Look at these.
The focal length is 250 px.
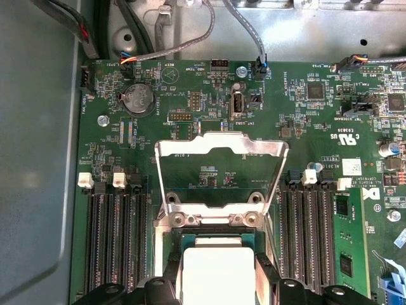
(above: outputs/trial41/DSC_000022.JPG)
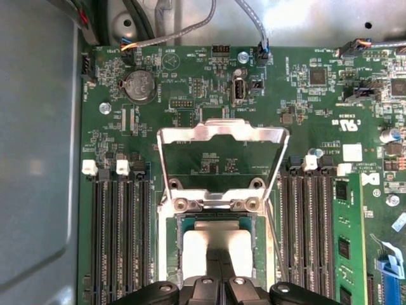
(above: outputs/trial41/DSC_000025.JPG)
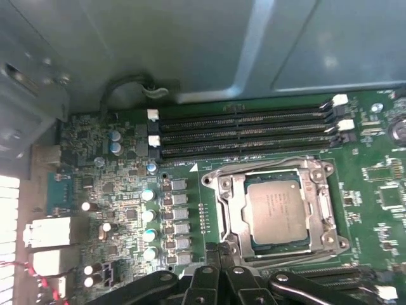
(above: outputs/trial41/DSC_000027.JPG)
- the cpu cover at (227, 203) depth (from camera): 18.2 cm
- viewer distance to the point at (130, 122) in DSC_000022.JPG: 16.9 cm
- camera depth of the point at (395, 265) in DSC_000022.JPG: 14.8 cm
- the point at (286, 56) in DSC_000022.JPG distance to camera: 19.3 cm
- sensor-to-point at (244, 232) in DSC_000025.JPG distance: 15.7 cm
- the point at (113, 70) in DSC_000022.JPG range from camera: 17.4 cm
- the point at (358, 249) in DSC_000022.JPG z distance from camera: 13.6 cm
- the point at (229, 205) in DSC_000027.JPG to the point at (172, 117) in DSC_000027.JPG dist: 8.1 cm
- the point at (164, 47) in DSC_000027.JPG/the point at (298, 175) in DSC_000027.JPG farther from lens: the point at (298, 175) in DSC_000027.JPG
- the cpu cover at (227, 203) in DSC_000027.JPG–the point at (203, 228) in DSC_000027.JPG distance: 2.5 cm
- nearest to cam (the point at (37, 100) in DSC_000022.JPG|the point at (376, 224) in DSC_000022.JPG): the point at (37, 100) in DSC_000022.JPG
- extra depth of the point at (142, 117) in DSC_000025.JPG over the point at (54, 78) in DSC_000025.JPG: 2.7 cm
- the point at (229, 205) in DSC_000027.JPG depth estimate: 18.1 cm
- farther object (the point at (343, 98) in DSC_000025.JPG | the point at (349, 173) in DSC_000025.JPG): the point at (343, 98) in DSC_000025.JPG
